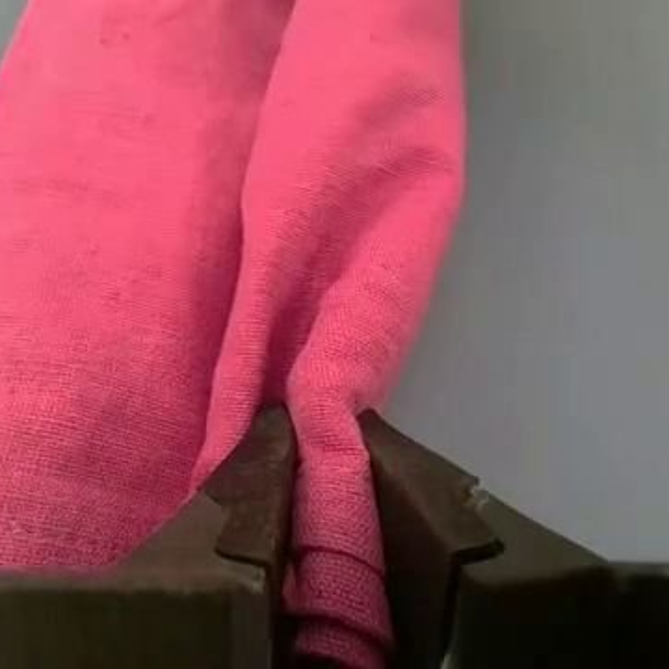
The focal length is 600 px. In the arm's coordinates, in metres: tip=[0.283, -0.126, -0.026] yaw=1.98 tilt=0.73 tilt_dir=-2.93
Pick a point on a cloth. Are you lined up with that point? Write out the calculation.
Cloth: at (190, 238)
Where the gripper would land if lowered straight down: (311, 446)
Offset right in the picture ≈ -0.023 m
Offset up in the picture ≈ 0.046 m
Picture right, in the arm's axes = (cos(yaw), sin(yaw)) = (cos(1.98), sin(1.98)) = (-0.398, 0.917)
Picture up, in the arm's axes = (-sin(yaw), cos(yaw)) = (-0.917, -0.398)
Move = offset right × picture right + offset up × picture up = -0.023 × (-0.398, 0.917) + 0.046 × (-0.917, -0.398) = (-0.033, -0.039) m
Target = tip + move = (0.283, -0.126) + (-0.033, -0.039) = (0.250, -0.165) m
Distance to move = √((-0.033)² + (-0.039)²) = 0.051 m
Lined up (within 0.02 m)? 0.051 ≥ 0.02, so no
